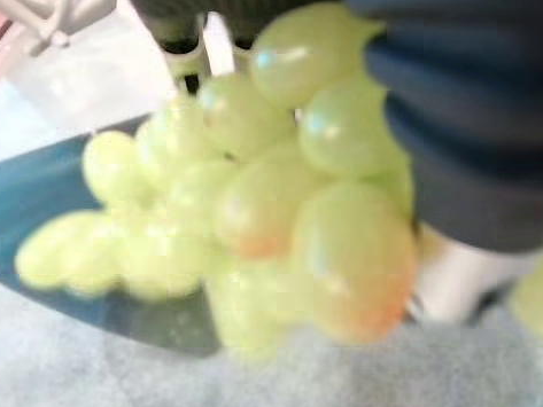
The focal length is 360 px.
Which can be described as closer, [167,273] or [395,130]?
[395,130]

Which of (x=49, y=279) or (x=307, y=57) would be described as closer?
(x=307, y=57)

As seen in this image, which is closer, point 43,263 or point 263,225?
point 263,225

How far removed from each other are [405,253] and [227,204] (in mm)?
40

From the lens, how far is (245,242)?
7.8cm

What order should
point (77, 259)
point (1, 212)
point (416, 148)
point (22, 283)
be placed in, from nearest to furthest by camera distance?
point (416, 148) → point (77, 259) → point (22, 283) → point (1, 212)

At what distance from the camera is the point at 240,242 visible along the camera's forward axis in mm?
79

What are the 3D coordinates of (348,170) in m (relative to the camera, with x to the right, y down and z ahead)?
(0.015, -0.006, 0.068)

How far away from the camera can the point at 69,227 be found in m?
0.129

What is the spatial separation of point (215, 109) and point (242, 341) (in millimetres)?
57

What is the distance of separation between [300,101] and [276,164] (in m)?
0.015

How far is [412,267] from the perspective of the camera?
0.064 m

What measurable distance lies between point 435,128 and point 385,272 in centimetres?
2.6

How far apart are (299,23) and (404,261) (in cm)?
5.1

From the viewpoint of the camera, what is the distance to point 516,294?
71 mm

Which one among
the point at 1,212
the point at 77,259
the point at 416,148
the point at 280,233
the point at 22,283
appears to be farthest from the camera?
the point at 1,212

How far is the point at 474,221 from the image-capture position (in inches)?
2.07

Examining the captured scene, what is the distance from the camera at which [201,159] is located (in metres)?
0.103

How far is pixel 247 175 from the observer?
81mm

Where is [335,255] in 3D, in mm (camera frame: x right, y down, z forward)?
(11, 9, 63)

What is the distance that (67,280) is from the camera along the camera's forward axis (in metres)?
0.122

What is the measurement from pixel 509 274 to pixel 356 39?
50 millimetres

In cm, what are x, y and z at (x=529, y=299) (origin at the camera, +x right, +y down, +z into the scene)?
(5.3, 2.0, 7.2)
